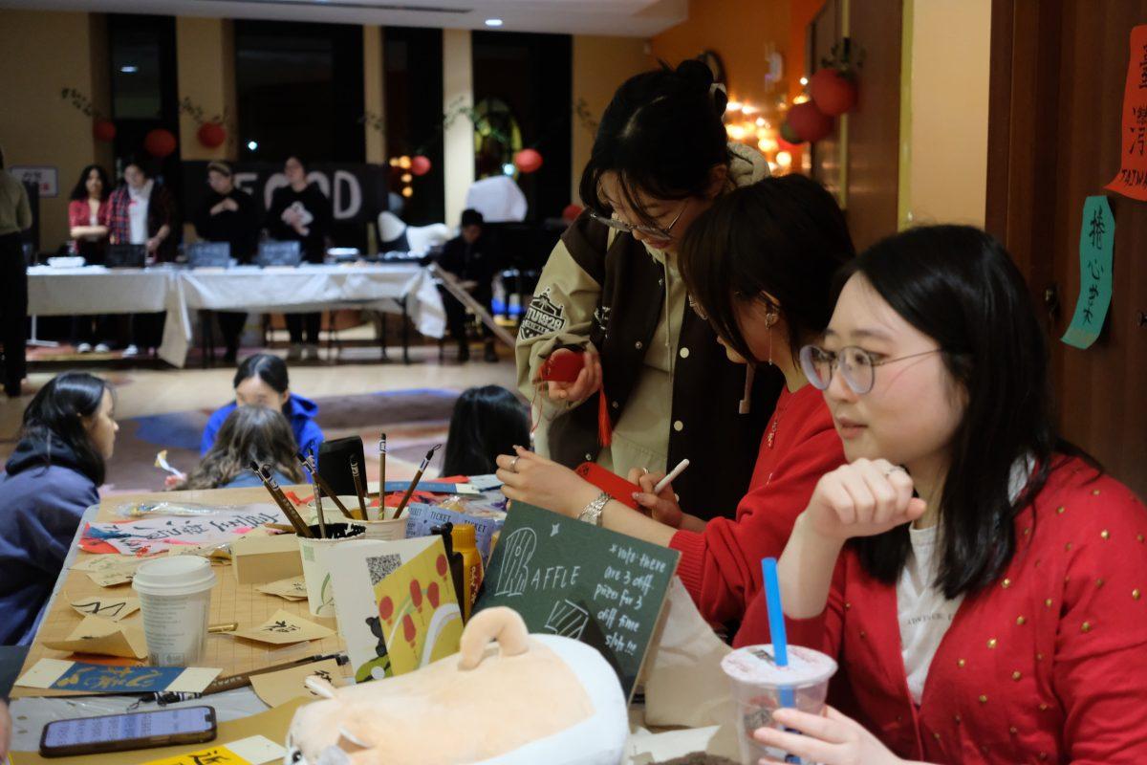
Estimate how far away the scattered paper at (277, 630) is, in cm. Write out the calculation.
Edges: (232, 635), (331, 629)
Physical size across the line of sight ≈ 13.9 cm
Size in pixels = sqrt((331 - 232)^2 + (635 - 629)^2) = 99 px
Focal length ≈ 1190 px
Distance from the camera = focal length * physical size / size in pixels = 1190 * 13.9 / 99 = 167.1 cm
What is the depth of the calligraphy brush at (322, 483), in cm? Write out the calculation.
Edges: (301, 454), (346, 518)
Physical size across the line of sight ≈ 12.1 cm
Size in pixels = sqrt((346 - 301)^2 + (518 - 454)^2) = 78 px
Distance from the camera = focal length * physical size / size in pixels = 1190 * 12.1 / 78 = 184.6 cm
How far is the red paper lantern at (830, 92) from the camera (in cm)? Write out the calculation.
Edges: (809, 92), (858, 92)
Physical size across the line of sight ≈ 25.2 cm
Size in pixels = 858 - 809 = 49 px
Distance from the camera = focal length * physical size / size in pixels = 1190 * 25.2 / 49 = 612.0 cm
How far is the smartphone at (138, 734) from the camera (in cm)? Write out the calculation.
Edges: (39, 741), (216, 722)
Physical size across the line of sight ≈ 19.6 cm
Size in pixels = sqrt((216 - 39)^2 + (741 - 722)^2) = 178 px
Distance from the camera = focal length * physical size / size in pixels = 1190 * 19.6 / 178 = 131.0 cm
